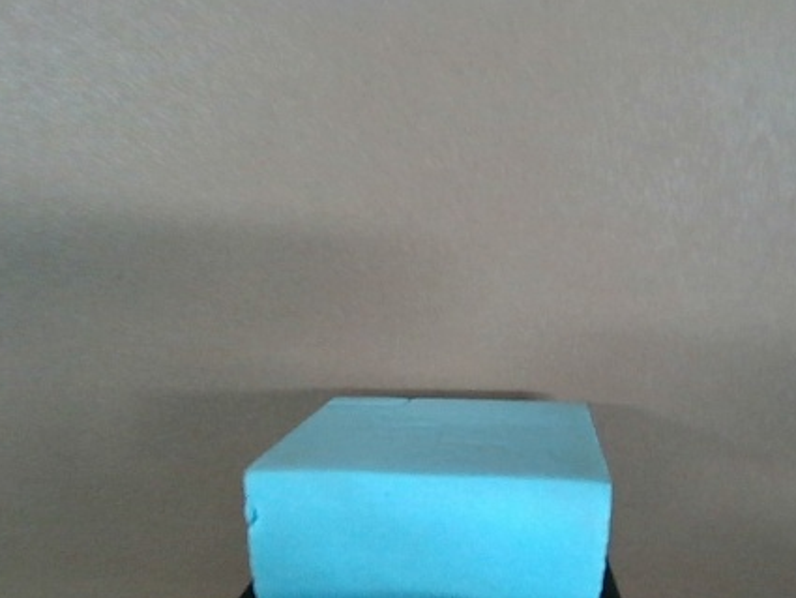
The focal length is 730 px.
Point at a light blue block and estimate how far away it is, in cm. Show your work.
Location: (427, 533)
Opposite edges: (255, 584), (600, 584)
Size in pixels = 600 − 255 = 345 px
Actual size ≈ 5.6 cm
Depth = focal length × actual size ÷ size in pixels = 730 × 5.6 ÷ 345 = 11.8 cm
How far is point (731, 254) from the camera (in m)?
0.182
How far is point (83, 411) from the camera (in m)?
0.186
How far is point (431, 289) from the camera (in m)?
0.182
